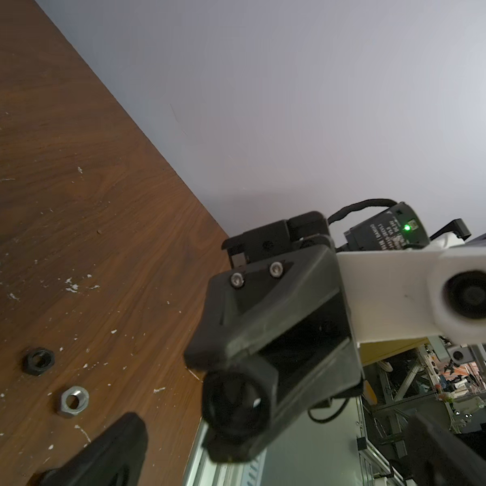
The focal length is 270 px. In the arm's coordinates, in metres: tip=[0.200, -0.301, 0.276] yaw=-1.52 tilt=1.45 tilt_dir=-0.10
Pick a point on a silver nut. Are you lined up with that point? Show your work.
Silver nut: pixel (73, 403)
Spot straight below the gripper: (273, 419)
Gap right in the picture ~ 0.004 m
Gap up in the picture ~ 0.089 m
Picture right, in the arm's axes = (cos(yaw), sin(yaw)) = (cos(-1.52), sin(-1.52)) = (0.051, -0.999)
Picture up, in the arm's axes = (-sin(yaw), cos(yaw)) = (0.999, 0.051)
Move = gap right * picture right + gap up * picture up = 0.004 * (0.051, -0.999) + 0.089 * (0.999, 0.051) = (0.089, 0.001) m
New position = tip + move = (0.200, -0.301) + (0.089, 0.001) = (0.289, -0.300) m
Length of the move = sqrt(0.089**2 + 0.001**2) = 0.089 m
Lined up (within 0.02 m)? 0.089 >= 0.02, so no
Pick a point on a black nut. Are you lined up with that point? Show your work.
Black nut: pixel (41, 358)
Spot straight below the gripper: (273, 419)
Gap right in the picture ~ -0.042 m
Gap up in the picture ~ 0.110 m
Picture right, in the arm's axes = (cos(yaw), sin(yaw)) = (cos(-1.52), sin(-1.52)) = (0.051, -0.999)
Picture up, in the arm's axes = (-sin(yaw), cos(yaw)) = (0.999, 0.051)
Move = gap right * picture right + gap up * picture up = -0.042 * (0.051, -0.999) + 0.110 * (0.999, 0.051) = (0.108, 0.048) m
New position = tip + move = (0.200, -0.301) + (0.108, 0.048) = (0.308, -0.253) m
Length of the move = sqrt(0.108**2 + 0.048**2) = 0.118 m
Lined up (within 0.02 m)? 0.118 >= 0.02, so no
